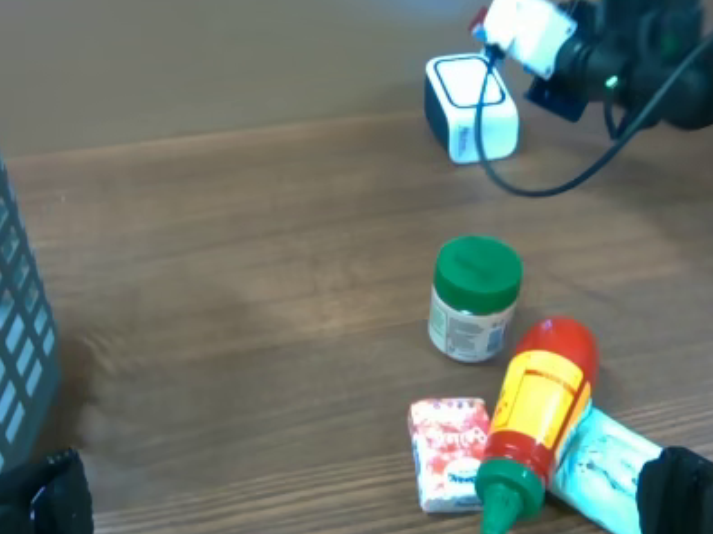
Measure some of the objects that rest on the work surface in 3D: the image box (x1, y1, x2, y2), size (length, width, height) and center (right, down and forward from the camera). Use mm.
green-lidded jar: [428, 236, 523, 363]; [63, 62, 83]; [93, 33, 467] mm

